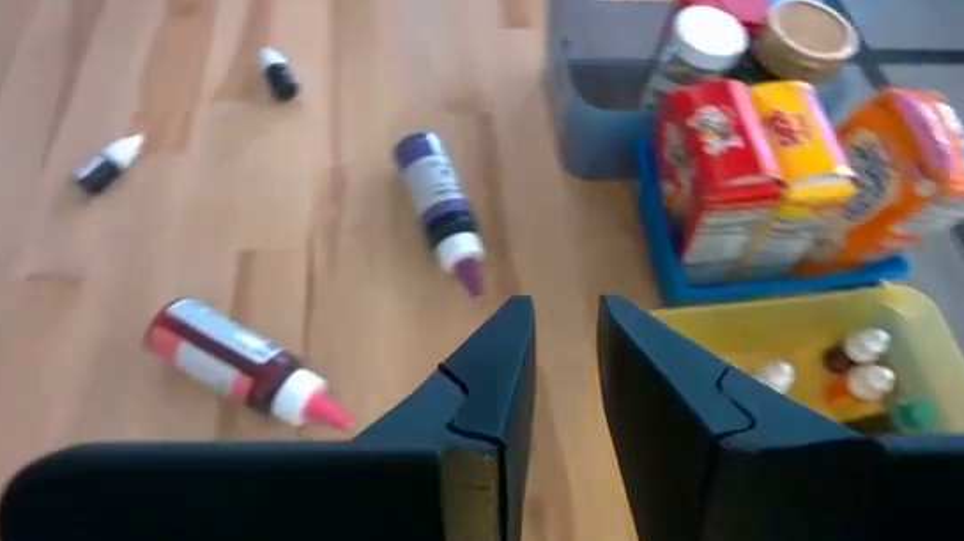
**How long is the small bottle at (255, 373) at its longest point, in m? Return JSON.**
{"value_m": 0.12}

**how far away is the yellow bin at (759, 331) from the camera in this shot
In m, please. Return JSON.**
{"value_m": 0.35}

**Does the small bottle at (255, 373) surpass 0.02 m in width? Return JSON.**
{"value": true}

**From the camera, how far is the small bottle at (255, 373), in m? Return JSON.**
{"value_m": 0.30}

